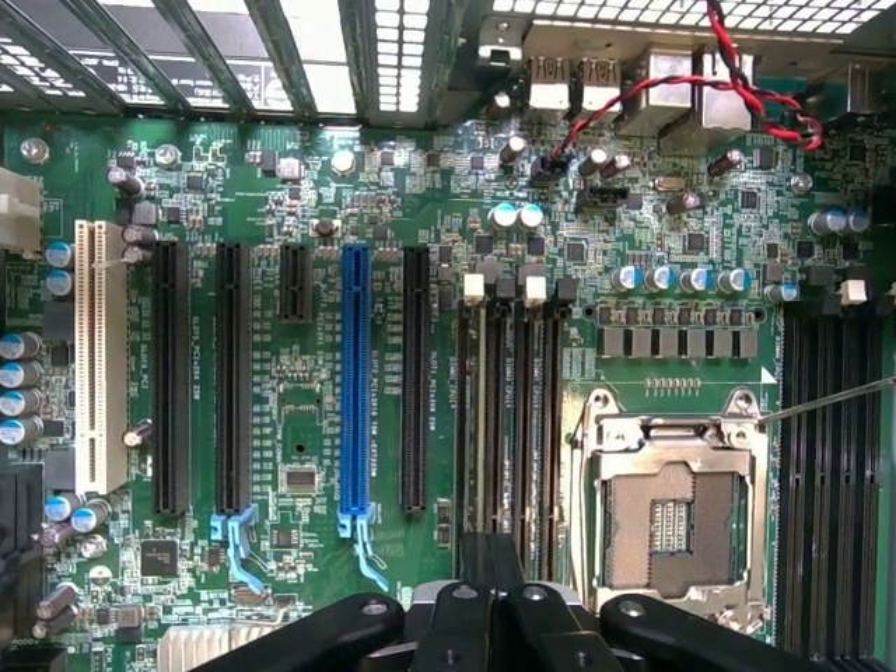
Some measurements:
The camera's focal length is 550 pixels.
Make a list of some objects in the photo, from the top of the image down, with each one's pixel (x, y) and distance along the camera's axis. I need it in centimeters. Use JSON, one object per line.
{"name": "cylindrical capacitor", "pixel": [515, 144], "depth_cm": 18.6}
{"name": "cylindrical capacitor", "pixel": [597, 157], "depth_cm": 18.8}
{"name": "cylindrical capacitor", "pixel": [731, 160], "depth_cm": 19.4}
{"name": "cylindrical capacitor", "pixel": [123, 181], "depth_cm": 17.5}
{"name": "cylindrical capacitor", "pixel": [825, 223], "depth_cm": 20.4}
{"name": "cylindrical capacitor", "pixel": [59, 254], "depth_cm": 17.6}
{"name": "black RAM slot", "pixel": [296, 259], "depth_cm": 18.4}
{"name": "cylindrical capacitor", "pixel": [658, 279], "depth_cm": 19.6}
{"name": "cylindrical capacitor", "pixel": [693, 280], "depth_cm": 19.8}
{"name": "white PCI slot", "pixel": [101, 287], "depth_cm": 17.2}
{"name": "black PCIe slot", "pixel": [233, 298], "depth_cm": 18.2}
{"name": "black PCIe slot", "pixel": [416, 317], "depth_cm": 18.7}
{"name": "black RAM slot", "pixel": [171, 345], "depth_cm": 18.2}
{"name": "cylindrical capacitor", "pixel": [59, 507], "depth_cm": 17.8}
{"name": "cylindrical capacitor", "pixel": [87, 518], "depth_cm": 17.9}
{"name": "cylindrical capacitor", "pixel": [65, 595], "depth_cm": 18.2}

